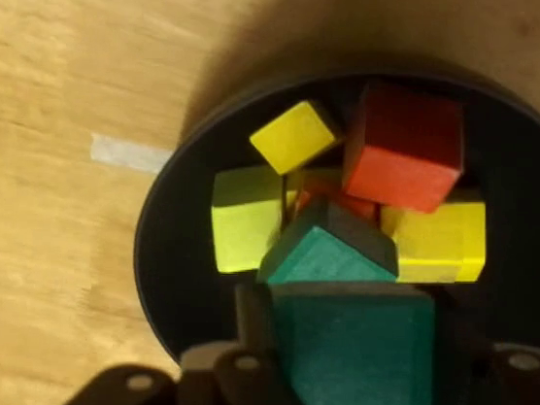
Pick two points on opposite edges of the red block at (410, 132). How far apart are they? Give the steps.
Actual size ≈ 4.5 cm
Endpoints: (390, 206), (422, 93)
Size in the image = √((422 − 390)² + (206 − 93)²) = 117 px
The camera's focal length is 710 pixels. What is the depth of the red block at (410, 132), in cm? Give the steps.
Distance = focal length × actual size ÷ size in the image = 710 × 4.5 ÷ 117 = 27.3 cm
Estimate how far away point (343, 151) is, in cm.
29.0
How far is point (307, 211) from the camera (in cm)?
27.1
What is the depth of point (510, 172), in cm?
27.8
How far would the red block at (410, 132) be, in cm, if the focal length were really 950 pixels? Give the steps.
Distance = focal length × actual size ÷ size in the image = 950 × 4.5 ÷ 117 = 36.5 cm
